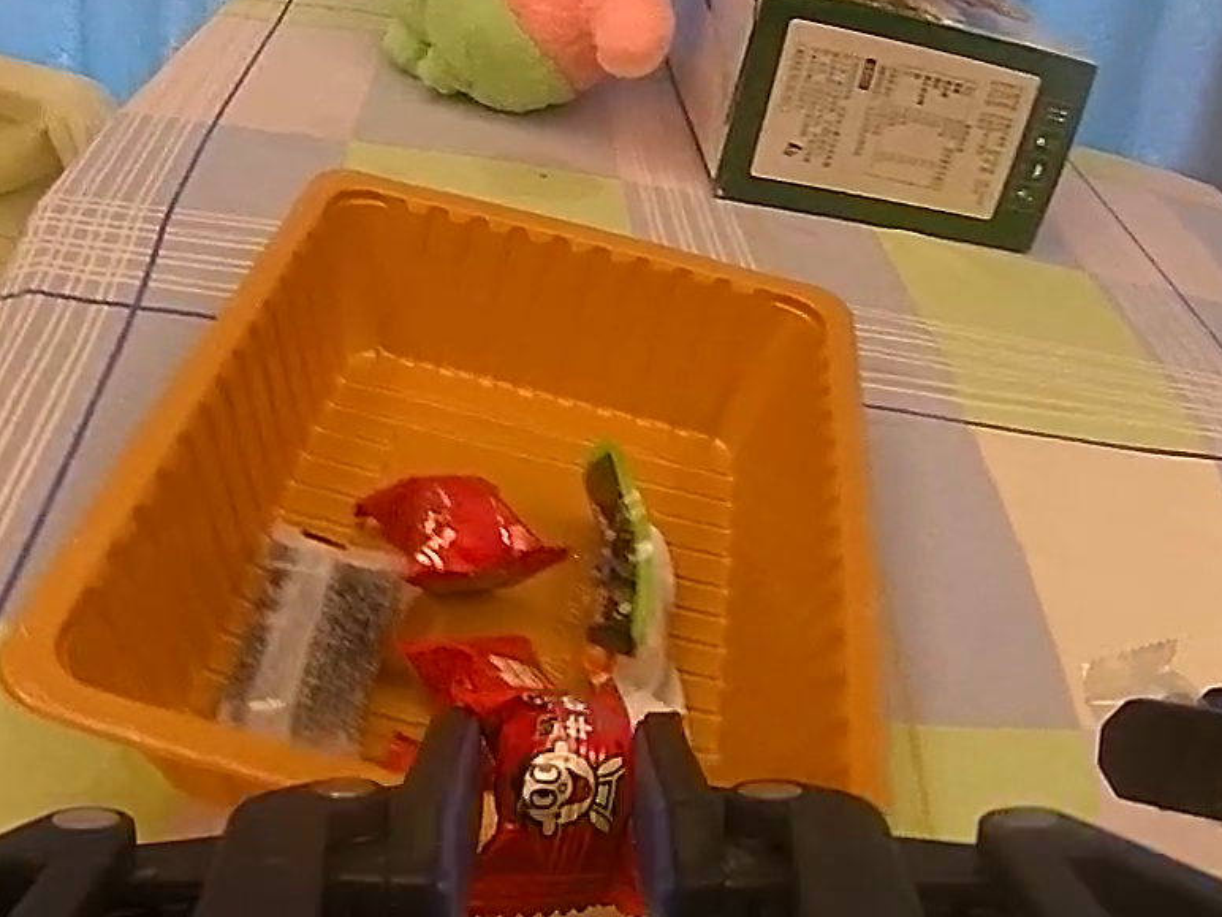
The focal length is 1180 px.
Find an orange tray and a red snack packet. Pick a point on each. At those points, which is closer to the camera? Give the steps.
Orange tray: at (404, 330), depth ≈ 46.6 cm
Red snack packet: at (456, 529), depth ≈ 35.5 cm
Depths: 35.5 < 46.6
Closer to the camera: red snack packet
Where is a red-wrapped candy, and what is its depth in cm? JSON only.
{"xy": [562, 851], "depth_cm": 13.7}
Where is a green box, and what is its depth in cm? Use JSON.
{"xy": [923, 108], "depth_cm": 60.9}
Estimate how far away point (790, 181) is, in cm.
63.3
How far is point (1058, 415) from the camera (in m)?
0.536
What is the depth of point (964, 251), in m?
0.653
